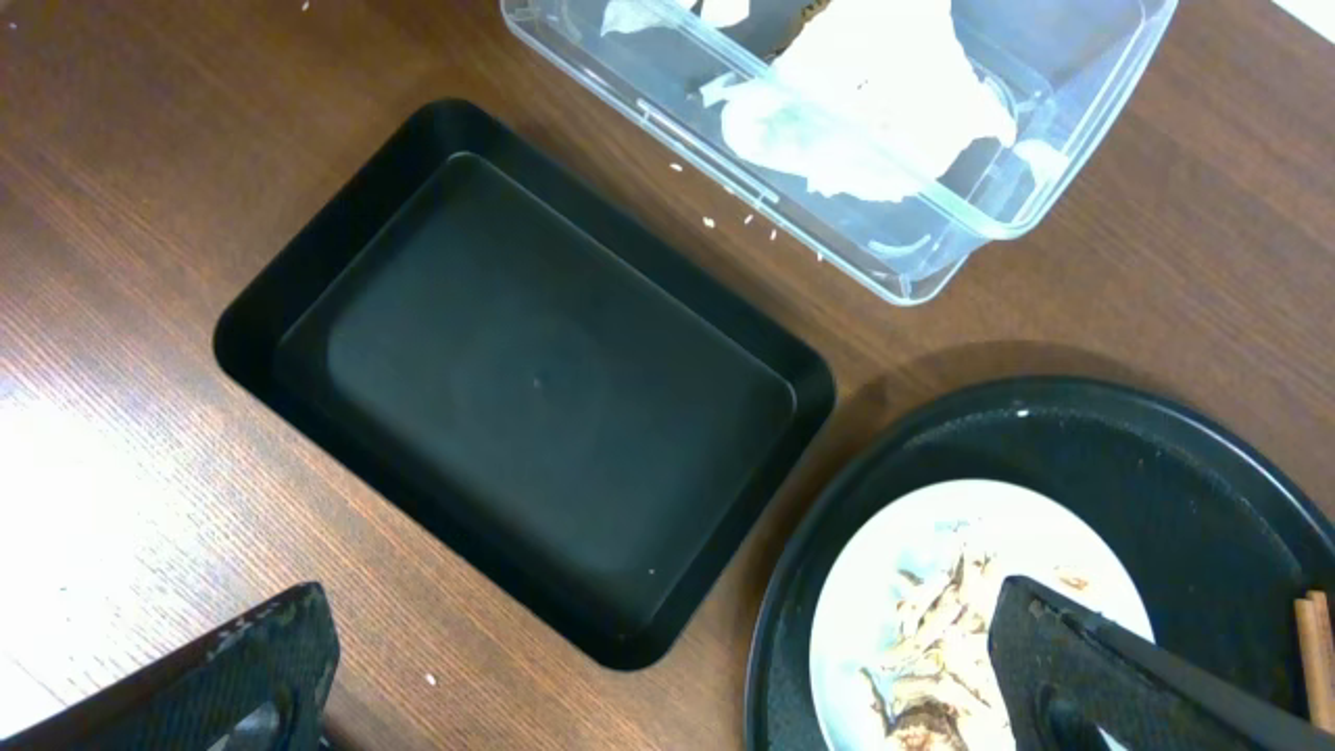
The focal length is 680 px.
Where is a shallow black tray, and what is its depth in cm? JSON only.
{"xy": [572, 405], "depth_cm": 37.4}
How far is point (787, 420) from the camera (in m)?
0.382
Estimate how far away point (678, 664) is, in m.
0.351
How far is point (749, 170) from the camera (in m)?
0.404
